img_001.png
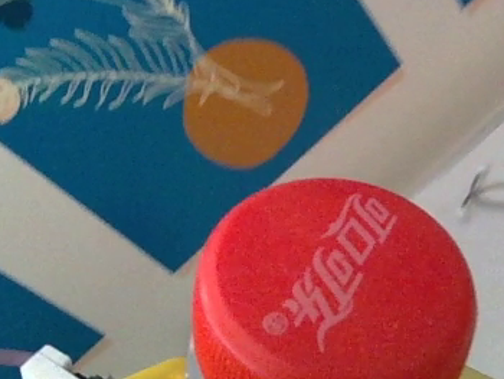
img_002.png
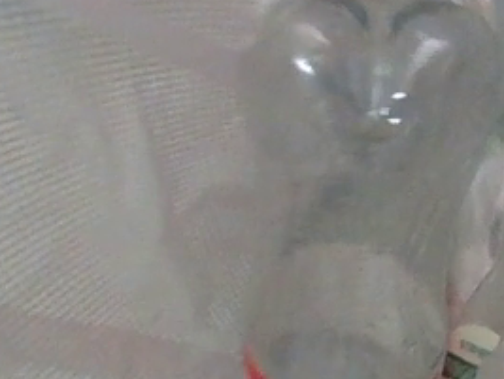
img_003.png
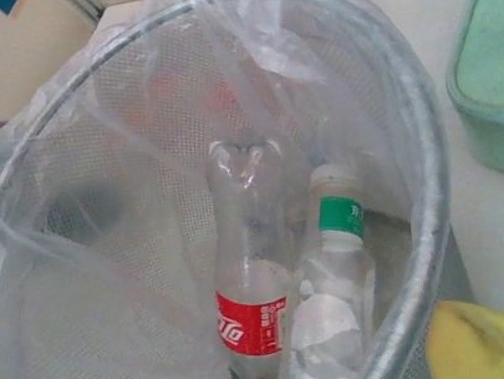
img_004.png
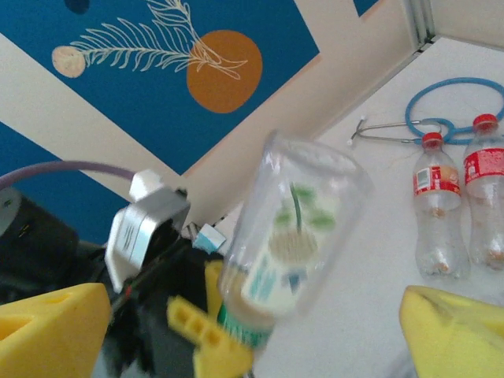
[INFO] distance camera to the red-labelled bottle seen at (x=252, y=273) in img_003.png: 371mm
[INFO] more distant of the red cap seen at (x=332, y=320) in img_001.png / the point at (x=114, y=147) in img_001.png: the point at (x=114, y=147) in img_001.png
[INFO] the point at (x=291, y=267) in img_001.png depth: 61mm
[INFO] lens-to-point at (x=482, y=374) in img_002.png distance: 210mm
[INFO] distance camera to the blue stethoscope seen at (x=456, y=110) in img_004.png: 555mm
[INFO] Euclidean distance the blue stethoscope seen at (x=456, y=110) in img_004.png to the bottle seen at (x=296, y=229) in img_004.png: 561mm
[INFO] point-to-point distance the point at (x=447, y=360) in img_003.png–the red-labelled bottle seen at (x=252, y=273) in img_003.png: 280mm
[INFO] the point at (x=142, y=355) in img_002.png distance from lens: 253mm
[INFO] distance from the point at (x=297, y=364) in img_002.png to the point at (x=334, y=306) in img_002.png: 20mm
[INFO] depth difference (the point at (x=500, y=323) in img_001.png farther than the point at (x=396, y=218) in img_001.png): 496mm
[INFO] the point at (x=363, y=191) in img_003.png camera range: 400mm
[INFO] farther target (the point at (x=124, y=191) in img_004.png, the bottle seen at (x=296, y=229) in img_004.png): the point at (x=124, y=191) in img_004.png
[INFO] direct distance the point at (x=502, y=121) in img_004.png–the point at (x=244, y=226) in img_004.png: 550mm
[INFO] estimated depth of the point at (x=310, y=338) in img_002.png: 209mm
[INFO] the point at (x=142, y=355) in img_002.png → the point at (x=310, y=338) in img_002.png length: 70mm
